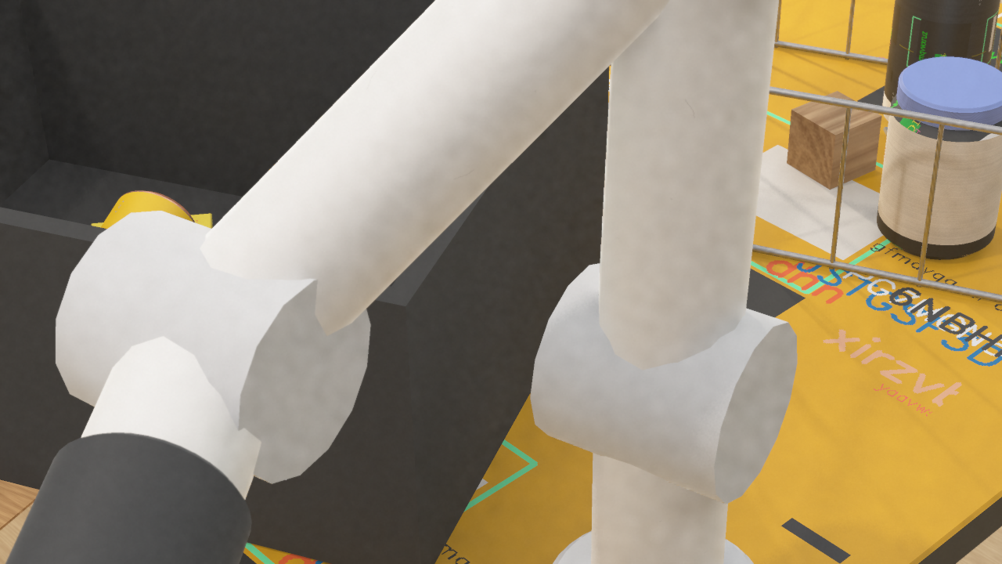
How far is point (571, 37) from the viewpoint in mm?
631

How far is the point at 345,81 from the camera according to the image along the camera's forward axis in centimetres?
110.0

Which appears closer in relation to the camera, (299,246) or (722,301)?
(299,246)

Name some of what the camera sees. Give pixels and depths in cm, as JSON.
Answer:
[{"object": "block", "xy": [826, 139], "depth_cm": 116.9}]

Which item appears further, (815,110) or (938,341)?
(815,110)

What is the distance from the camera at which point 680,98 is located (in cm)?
66.7

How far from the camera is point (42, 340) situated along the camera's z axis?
2.915ft

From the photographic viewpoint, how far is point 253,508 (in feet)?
2.96

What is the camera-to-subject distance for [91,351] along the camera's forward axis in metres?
0.66

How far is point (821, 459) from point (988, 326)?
0.16 meters

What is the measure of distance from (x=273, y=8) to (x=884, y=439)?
0.44 m

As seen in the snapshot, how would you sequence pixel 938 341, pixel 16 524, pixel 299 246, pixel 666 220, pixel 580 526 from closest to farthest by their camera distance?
pixel 299 246, pixel 666 220, pixel 580 526, pixel 938 341, pixel 16 524

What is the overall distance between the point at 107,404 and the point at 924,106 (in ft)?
1.96

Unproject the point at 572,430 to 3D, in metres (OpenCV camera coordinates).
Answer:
(0.030, 0.062, 0.761)

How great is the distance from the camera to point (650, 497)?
769mm

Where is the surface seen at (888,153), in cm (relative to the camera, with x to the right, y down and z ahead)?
(23.5, -7.8, 110.3)

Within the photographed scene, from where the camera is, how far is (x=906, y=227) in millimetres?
1107

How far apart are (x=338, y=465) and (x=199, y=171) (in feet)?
1.23
